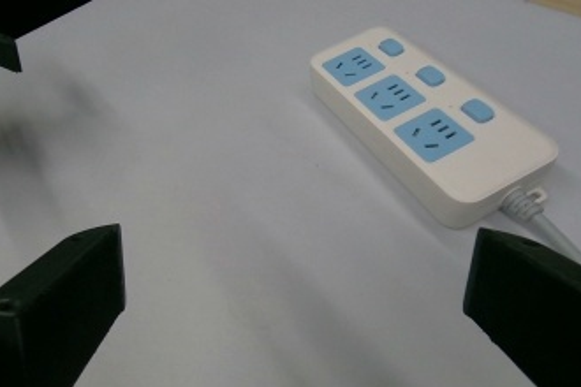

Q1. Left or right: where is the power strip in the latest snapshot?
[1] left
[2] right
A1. 2

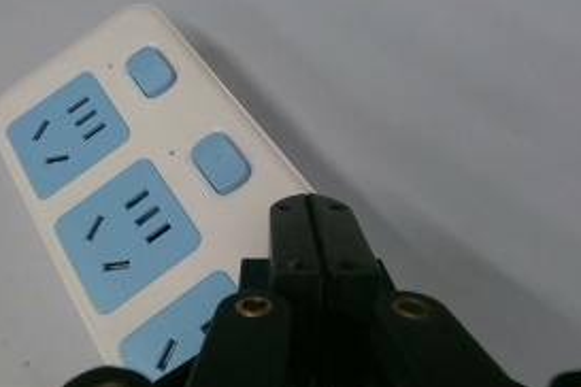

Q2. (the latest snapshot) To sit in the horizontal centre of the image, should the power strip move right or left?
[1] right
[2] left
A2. 1

